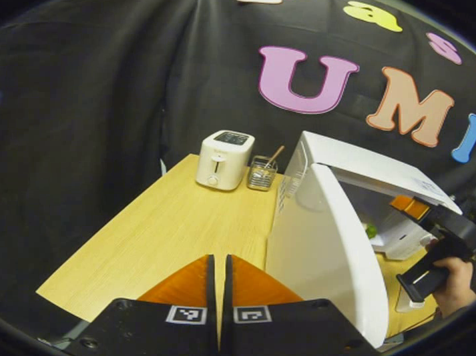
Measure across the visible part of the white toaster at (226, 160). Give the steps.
Actual size ≈ 13.0 cm
Endpoints: (199, 154), (247, 165)
Apparent size = √((247 − 199)² + (165 − 154)²) = 49 px
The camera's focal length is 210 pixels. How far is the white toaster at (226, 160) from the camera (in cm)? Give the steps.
Distance from the camera = focal length × actual size ÷ apparent size = 210 × 13.0 ÷ 49 = 55.7 cm
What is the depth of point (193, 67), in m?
0.627
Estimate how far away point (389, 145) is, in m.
0.560
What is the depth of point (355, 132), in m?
0.589
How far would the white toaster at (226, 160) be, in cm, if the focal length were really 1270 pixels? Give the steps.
Distance from the camera = focal length × actual size ÷ apparent size = 1270 × 13.0 ÷ 49 = 336.9 cm
